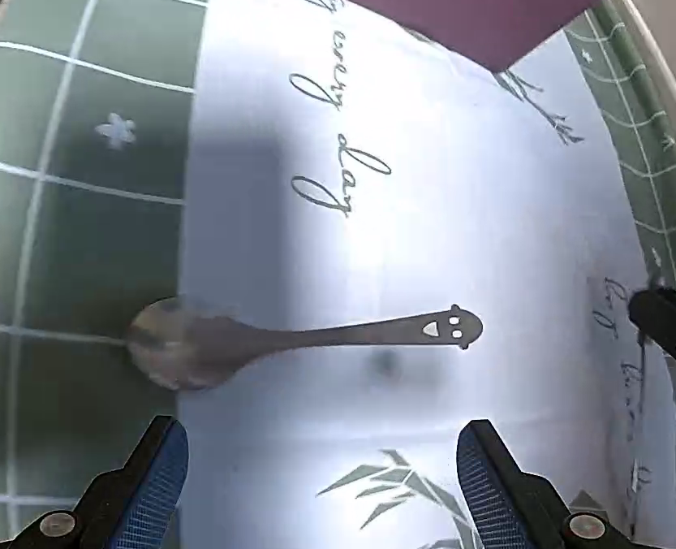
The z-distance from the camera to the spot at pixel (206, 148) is 6.6 in.
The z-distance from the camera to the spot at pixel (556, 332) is 8.9 in.
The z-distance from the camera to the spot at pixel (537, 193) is 10.0 in.
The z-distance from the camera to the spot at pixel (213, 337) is 5.8 in.
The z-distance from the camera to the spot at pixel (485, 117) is 10.0 in.
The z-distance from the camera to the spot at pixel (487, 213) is 8.9 in.
